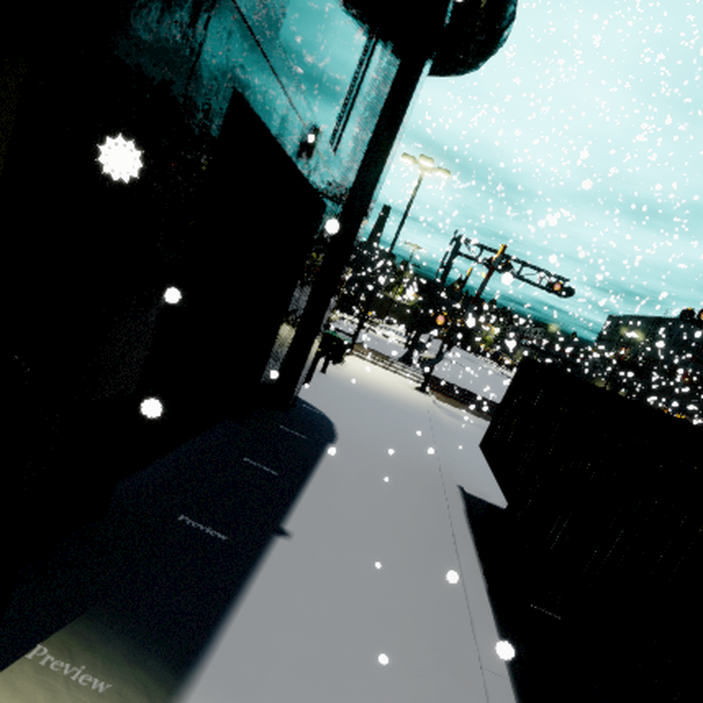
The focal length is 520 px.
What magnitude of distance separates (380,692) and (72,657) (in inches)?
105

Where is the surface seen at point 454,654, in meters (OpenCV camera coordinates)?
(1.15, 3.41, 5.59)

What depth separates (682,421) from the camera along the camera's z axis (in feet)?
17.1

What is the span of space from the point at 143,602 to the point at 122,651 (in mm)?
621

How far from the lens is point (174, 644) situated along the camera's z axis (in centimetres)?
410

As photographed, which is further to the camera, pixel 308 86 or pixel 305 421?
pixel 305 421

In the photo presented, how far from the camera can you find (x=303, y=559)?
20.5 ft

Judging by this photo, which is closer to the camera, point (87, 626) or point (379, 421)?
point (87, 626)

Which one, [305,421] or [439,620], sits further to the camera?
[305,421]

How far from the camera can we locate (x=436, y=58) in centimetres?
1230

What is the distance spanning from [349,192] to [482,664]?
937 cm

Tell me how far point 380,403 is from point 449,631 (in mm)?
12279

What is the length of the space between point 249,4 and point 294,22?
1476mm

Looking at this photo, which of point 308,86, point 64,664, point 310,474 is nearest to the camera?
point 64,664

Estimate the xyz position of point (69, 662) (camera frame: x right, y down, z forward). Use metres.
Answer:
(-2.07, 2.29, 3.52)

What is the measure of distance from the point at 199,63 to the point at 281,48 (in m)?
1.63

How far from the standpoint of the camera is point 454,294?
25020 millimetres

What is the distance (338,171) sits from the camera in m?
10.00

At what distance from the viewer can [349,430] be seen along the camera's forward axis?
13.1m

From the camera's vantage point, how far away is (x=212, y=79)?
4422mm

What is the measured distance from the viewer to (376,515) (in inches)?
336

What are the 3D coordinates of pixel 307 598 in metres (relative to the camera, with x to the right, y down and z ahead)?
(-0.49, 2.73, 5.48)

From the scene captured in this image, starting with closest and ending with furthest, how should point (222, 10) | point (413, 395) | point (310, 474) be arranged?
point (222, 10) → point (310, 474) → point (413, 395)
